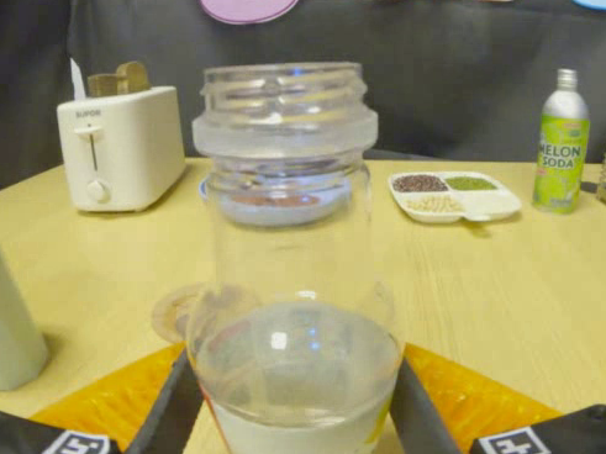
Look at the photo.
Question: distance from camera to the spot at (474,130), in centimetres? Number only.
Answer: 74.8

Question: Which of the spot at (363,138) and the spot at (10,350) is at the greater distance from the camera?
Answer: spot at (10,350)

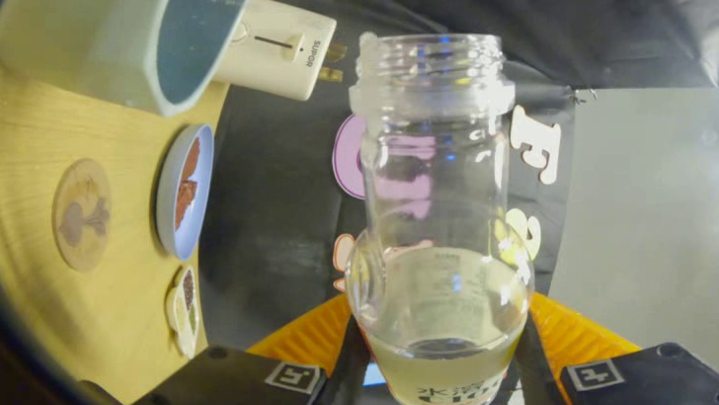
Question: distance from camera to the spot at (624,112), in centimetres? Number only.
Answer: 117.3

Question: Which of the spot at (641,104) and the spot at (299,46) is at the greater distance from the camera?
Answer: spot at (641,104)

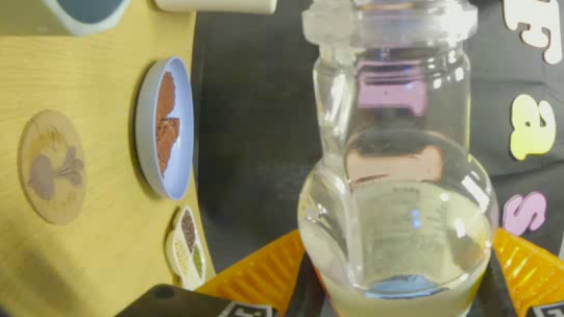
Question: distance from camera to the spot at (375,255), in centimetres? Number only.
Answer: 9.1

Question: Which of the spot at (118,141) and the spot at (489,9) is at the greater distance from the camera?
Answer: spot at (489,9)

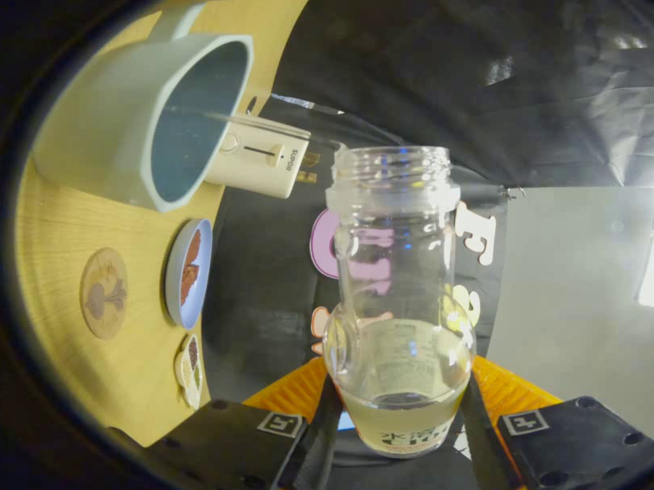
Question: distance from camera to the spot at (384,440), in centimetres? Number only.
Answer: 9.6

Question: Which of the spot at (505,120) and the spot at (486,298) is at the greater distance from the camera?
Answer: spot at (486,298)

